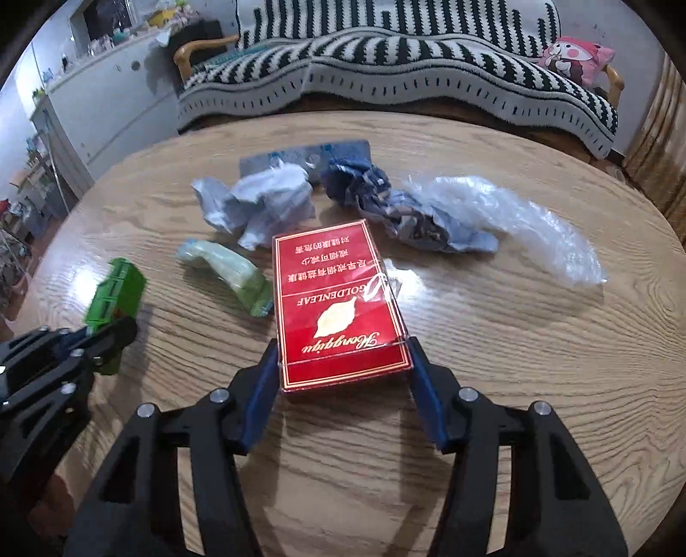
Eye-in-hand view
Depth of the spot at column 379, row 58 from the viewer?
Estimated at 53.4 cm.
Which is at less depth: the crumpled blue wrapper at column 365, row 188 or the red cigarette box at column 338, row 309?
That would be the red cigarette box.
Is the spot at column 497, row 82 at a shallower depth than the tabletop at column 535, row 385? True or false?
False
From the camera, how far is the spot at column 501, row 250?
I'd say 15.6 cm.
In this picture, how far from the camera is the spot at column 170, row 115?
Maybe 103.4 cm.
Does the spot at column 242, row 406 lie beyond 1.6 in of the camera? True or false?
True
